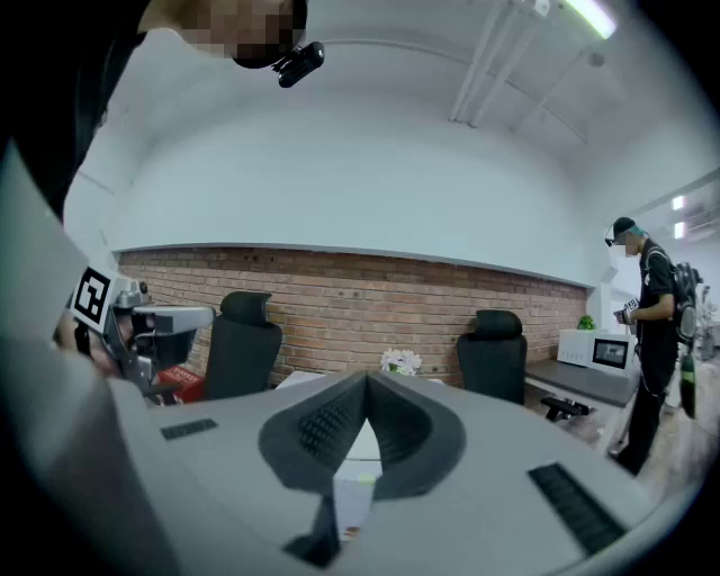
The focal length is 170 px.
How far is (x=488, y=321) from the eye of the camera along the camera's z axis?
0.845 m

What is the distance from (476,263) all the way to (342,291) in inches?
31.91

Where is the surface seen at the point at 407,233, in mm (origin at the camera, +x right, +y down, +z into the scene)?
(223, -286, 871)

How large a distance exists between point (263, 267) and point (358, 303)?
2.058 ft

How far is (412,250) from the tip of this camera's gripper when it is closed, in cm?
82.9

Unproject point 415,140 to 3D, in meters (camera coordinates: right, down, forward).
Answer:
(0.359, -1.070, 0.979)

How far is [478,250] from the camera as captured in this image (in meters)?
0.885

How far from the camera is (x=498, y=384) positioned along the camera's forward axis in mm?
737

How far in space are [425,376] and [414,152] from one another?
1458 mm

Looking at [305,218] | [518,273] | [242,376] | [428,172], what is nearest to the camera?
[242,376]

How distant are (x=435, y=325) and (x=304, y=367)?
80.5 centimetres

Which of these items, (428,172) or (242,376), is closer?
(242,376)

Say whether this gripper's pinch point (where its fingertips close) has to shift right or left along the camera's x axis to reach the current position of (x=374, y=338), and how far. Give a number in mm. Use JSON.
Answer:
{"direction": "right", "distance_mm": 51}

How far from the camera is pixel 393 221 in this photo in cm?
87.6

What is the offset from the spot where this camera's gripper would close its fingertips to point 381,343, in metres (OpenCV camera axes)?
(0.095, 0.270, 0.816)

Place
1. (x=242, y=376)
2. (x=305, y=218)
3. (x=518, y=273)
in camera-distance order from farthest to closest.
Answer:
(x=518, y=273), (x=305, y=218), (x=242, y=376)

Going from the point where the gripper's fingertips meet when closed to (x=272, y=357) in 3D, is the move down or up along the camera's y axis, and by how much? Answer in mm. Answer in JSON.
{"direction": "down", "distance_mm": 262}

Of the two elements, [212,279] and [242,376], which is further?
[212,279]

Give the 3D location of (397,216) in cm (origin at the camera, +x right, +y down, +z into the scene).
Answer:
(17.2, -38.6, 88.2)

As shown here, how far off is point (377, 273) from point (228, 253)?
39.65 inches

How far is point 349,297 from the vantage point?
37.44 inches

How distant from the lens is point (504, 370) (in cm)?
76.3

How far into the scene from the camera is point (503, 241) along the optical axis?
906mm

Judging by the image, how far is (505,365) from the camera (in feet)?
2.541

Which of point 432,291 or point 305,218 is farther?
point 432,291

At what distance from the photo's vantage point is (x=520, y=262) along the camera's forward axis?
35.21 inches

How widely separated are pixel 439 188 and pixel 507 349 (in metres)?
1.080
